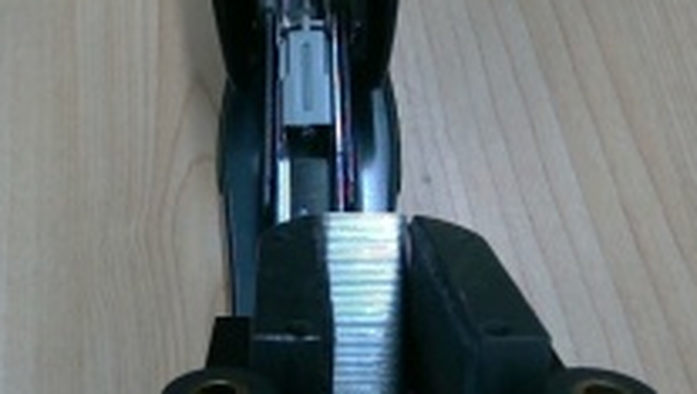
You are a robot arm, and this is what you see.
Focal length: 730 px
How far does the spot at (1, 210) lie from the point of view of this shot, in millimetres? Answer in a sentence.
Relative to the camera, the spot at (1, 210) sits at a depth of 215mm.
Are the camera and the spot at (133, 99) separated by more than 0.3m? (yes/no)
no
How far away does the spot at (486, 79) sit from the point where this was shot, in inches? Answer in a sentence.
In this image, the depth of the spot at (486, 79) is roughly 9.5in.
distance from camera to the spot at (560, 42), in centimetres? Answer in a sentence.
The camera sees the spot at (560, 42) at a depth of 24.9cm.
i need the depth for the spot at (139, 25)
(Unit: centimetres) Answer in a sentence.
The range from the camera to the spot at (139, 25) is 24.7cm.
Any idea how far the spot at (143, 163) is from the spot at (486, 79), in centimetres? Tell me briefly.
Straight-line distance, the spot at (143, 163) to the spot at (486, 79): 11.3cm.
